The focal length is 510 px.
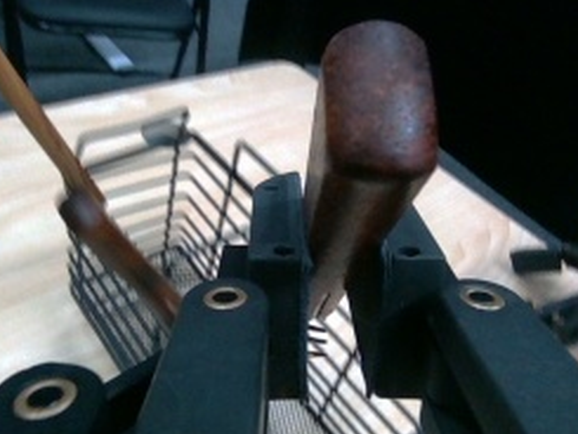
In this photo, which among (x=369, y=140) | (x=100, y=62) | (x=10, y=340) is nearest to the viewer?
(x=369, y=140)

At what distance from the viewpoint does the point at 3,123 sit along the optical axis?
0.457m

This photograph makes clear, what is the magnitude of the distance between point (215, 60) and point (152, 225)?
1571 mm

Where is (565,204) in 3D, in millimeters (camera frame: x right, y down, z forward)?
(579, -28, 1084)

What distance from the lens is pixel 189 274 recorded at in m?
0.384

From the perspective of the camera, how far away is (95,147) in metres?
0.464

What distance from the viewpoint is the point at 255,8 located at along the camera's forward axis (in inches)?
61.02

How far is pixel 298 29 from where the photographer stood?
1.487 m

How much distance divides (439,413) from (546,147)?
115.0 centimetres

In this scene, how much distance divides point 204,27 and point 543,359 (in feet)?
4.008

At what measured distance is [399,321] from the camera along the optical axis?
3.16 inches

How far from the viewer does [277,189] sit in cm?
10.4

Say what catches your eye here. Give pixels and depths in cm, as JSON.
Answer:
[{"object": "dark red-brown wooden handle", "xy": [373, 130], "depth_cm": 5.8}, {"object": "basket", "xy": [154, 189], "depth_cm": 44.2}]

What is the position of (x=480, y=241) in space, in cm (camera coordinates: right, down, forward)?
(18.7, 2.4, 50.7)

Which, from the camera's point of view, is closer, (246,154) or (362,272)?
(362,272)

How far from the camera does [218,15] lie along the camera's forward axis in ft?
7.065

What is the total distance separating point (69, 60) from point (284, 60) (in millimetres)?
706
